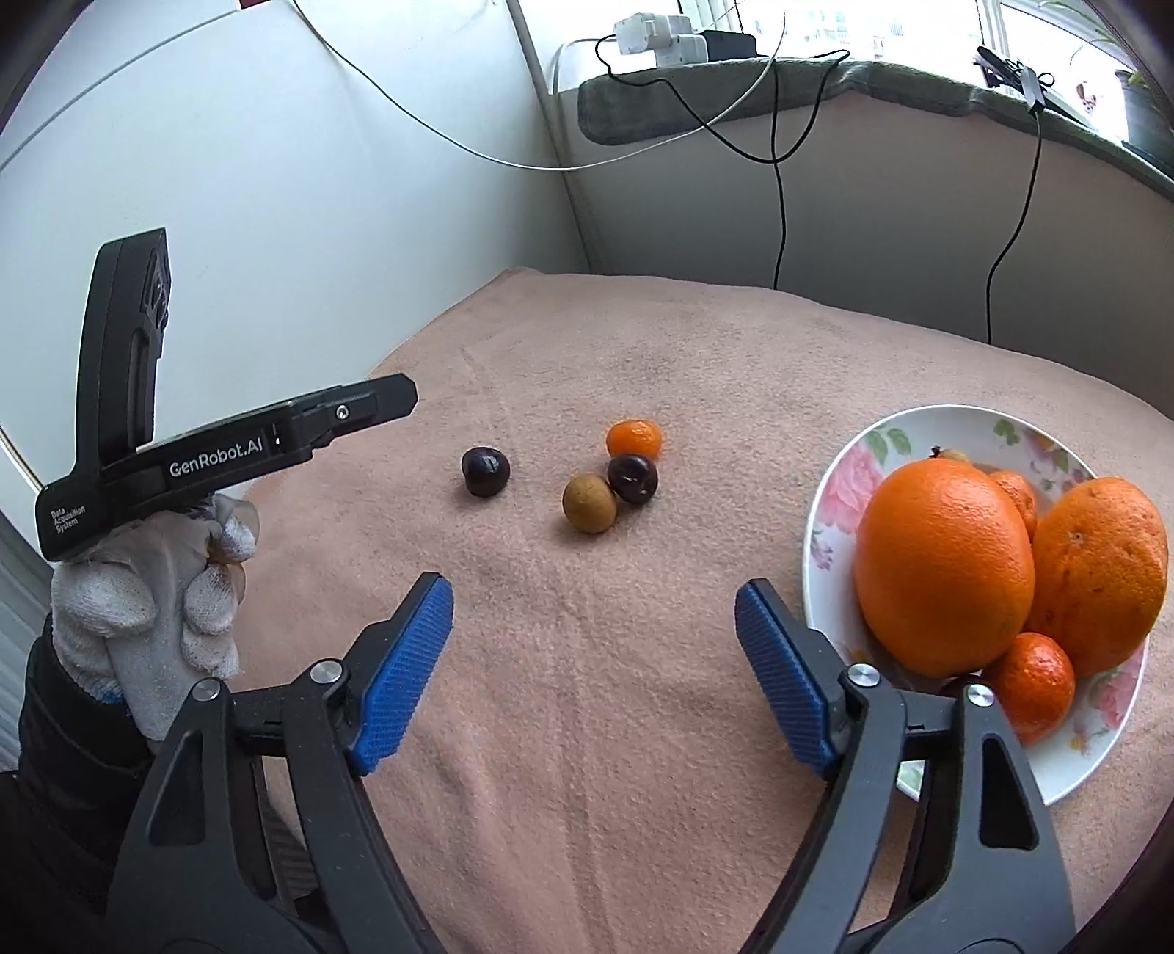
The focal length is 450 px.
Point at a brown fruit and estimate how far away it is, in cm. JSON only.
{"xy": [588, 505], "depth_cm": 20.1}
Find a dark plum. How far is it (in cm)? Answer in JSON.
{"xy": [483, 465], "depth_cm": 23.5}
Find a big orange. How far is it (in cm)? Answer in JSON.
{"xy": [943, 574], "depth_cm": 9.3}
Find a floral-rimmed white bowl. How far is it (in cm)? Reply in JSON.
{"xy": [837, 508], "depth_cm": 15.3}
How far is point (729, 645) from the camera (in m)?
0.155
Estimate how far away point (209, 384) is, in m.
0.246
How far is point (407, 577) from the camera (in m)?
0.214
